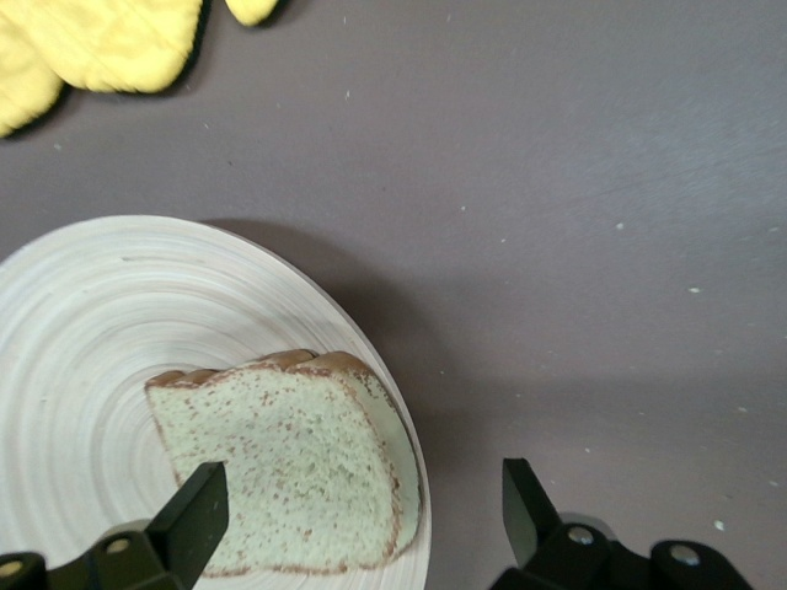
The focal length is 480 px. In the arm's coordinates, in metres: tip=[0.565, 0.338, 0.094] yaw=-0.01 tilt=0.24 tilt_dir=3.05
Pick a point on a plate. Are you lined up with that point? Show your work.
Plate: at (113, 301)
Where the gripper would land: (398, 418)
Error right in the image ≈ -0.155 m
Error up in the image ≈ 0.050 m
Image right, in the arm's axes = (cos(yaw), sin(yaw)) = (cos(-0.01), sin(-0.01)) = (1.000, -0.010)
Image up, in the arm's axes = (-sin(yaw), cos(yaw)) = (0.010, 1.000)
Move = error right · image right + error up · image up = -0.155 · (1.000, -0.010) + 0.050 · (0.010, 1.000) = (-0.154, 0.052) m
Target = tip + move = (0.565, 0.338) + (-0.154, 0.052) = (0.411, 0.390) m
Length of the move = √((-0.154)² + 0.052²) = 0.163 m
Lined up (within 0.02 m)? 0.163 ≥ 0.02, so no
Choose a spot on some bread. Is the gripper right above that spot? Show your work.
Bread: at (308, 433)
Where the gripper would land: (398, 418)
Error right in the image ≈ -0.041 m
Error up in the image ≈ -0.007 m
Image right, in the arm's axes = (cos(yaw), sin(yaw)) = (cos(-0.01), sin(-0.01)) = (1.000, -0.010)
Image up, in the arm's axes = (-sin(yaw), cos(yaw)) = (0.010, 1.000)
Move = error right · image right + error up · image up = -0.041 · (1.000, -0.010) + (-0.007) · (0.010, 1.000) = (-0.041, -0.007) m
Target = tip + move = (0.565, 0.338) + (-0.041, -0.007) = (0.524, 0.331) m
Length of the move = √((-0.041)² + (-0.007)²) = 0.042 m
Lined up (within 0.02 m)? 0.042 ≥ 0.02, so no
